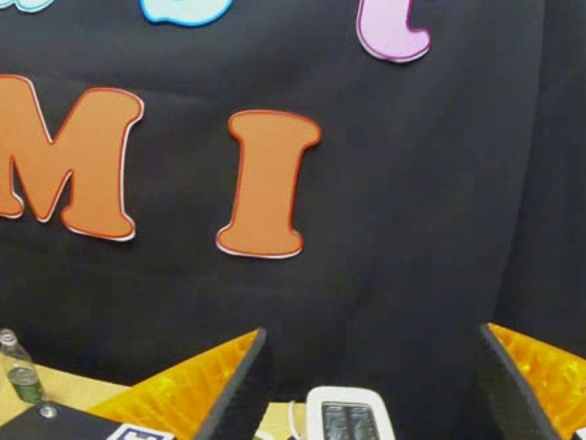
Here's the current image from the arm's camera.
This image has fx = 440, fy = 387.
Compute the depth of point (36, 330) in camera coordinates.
About 33.2 inches
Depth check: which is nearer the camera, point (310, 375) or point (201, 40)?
Point (201, 40)
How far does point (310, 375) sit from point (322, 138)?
About 23.5 inches
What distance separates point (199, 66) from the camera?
About 28.4 inches
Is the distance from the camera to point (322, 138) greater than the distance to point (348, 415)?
Yes
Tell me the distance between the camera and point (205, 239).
About 32.2 inches
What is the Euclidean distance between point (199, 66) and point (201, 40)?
About 2.1 inches
